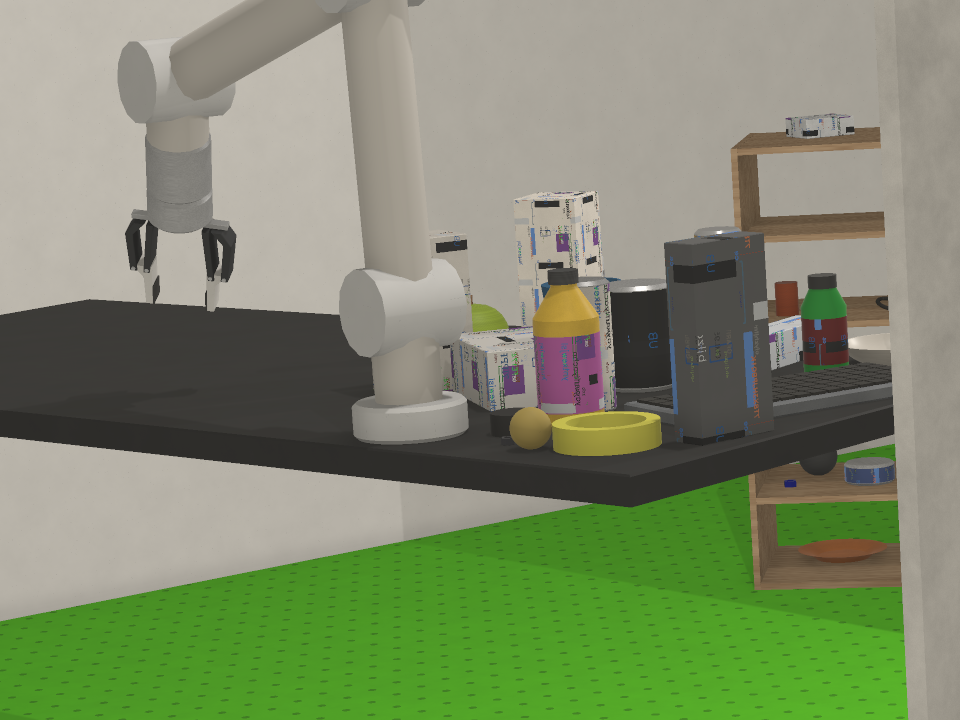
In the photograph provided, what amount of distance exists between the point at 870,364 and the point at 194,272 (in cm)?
257.4

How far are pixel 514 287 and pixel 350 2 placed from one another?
304.1 cm

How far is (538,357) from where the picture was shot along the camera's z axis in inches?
122.71

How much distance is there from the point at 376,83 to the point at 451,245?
352 mm

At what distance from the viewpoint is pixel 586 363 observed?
10.186ft

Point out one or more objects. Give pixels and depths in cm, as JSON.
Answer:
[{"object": "can", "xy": [640, 335], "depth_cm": 329.3}]

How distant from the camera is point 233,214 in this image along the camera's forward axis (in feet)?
18.762

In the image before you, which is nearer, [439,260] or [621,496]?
[621,496]

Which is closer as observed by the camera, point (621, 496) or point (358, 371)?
point (621, 496)

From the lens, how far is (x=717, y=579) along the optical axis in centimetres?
547.9

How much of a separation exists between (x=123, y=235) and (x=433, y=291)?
2574 millimetres

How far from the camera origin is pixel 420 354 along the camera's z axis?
10.174ft

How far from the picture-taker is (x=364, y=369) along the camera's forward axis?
3.597 meters

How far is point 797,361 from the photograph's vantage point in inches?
135.31

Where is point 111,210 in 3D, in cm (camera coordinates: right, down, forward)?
(-64.1, -26.0, 558.1)

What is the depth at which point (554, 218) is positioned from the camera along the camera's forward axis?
11.520 ft

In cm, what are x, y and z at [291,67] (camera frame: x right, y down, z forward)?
(-33.9, -52.5, 576.1)

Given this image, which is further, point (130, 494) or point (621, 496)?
point (130, 494)
